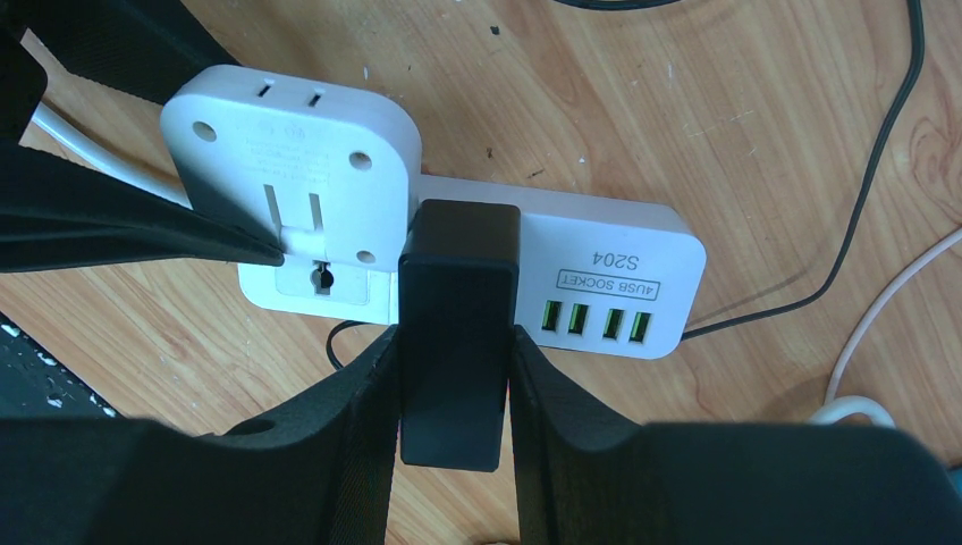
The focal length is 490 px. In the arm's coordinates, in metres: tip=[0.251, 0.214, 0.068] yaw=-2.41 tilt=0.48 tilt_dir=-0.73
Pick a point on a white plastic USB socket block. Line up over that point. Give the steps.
White plastic USB socket block: pixel (613, 252)
Spot straight below the gripper: (457, 333)
Gap right in the image ≈ 0.049 m
Gap up in the image ≈ 0.020 m
Image right, in the arm's axes = (cos(yaw), sin(yaw)) = (cos(-2.41), sin(-2.41)) = (-0.744, -0.668)
Image up, in the arm's axes = (-sin(yaw), cos(yaw)) = (0.668, -0.744)
Move = gap right × image right + gap up × image up = 0.049 × (-0.744, -0.668) + 0.020 × (0.668, -0.744) = (-0.023, -0.048) m
Goal = tip + move = (0.251, 0.214) + (-0.023, -0.048) = (0.228, 0.166) m
Distance to move = √((-0.023)² + (-0.048)²) = 0.053 m
Already lined up (within 0.02 m)? 0.053 ≥ 0.02, so no
